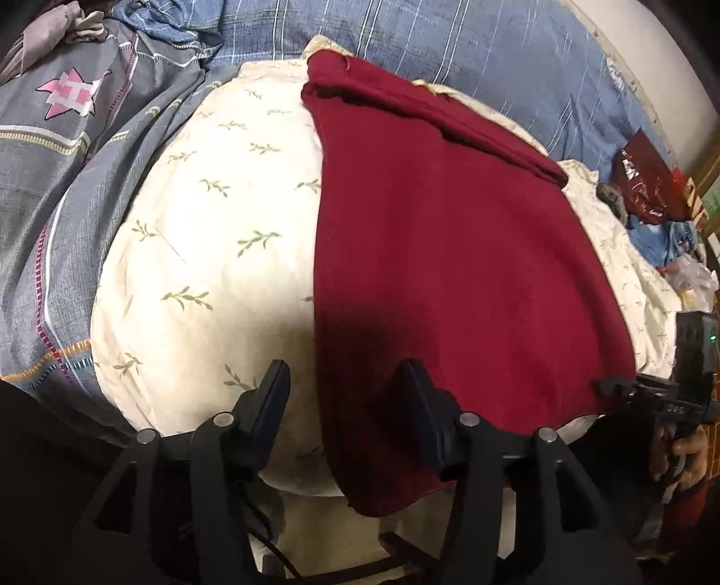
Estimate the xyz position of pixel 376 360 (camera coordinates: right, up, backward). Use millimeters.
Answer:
(14, -30, -125)

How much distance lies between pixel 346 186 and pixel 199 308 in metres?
0.111

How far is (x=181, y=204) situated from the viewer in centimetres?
13.9

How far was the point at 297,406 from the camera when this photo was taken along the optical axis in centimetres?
11.9

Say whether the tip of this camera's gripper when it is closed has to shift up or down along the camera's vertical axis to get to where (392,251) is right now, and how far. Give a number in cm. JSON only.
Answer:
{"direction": "up", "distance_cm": 5.8}

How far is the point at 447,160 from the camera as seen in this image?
8.85 inches

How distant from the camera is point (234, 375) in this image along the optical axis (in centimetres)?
11.7

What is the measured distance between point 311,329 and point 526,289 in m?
0.158

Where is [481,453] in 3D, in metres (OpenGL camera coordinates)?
(0.036, -0.043, -0.060)

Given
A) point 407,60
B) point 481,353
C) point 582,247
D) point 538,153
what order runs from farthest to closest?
1. point 407,60
2. point 538,153
3. point 582,247
4. point 481,353

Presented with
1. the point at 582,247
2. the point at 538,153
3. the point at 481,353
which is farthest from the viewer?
the point at 538,153

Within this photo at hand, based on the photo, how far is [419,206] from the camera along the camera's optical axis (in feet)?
0.550

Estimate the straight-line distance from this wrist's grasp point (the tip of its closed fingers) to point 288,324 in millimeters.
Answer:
35

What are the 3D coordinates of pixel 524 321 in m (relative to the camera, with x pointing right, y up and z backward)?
(0.121, -0.018, -0.162)

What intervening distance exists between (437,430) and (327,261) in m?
0.096

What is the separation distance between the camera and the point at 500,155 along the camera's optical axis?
268 millimetres

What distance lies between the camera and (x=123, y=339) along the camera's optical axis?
4.05 inches

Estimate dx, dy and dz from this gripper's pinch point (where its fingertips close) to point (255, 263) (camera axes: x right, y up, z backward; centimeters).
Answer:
(-4.7, 5.1, -0.7)

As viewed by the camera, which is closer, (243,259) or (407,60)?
(243,259)

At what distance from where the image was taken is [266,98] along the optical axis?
0.217m

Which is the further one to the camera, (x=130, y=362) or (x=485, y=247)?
(x=485, y=247)

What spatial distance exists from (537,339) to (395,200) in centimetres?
13.6

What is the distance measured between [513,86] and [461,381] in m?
0.584

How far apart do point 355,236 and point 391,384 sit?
8.0cm

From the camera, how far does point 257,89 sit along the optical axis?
8.75 inches

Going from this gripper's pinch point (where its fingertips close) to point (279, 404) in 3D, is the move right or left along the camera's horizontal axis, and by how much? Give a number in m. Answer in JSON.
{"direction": "left", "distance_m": 0.025}

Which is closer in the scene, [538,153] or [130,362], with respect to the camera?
[130,362]
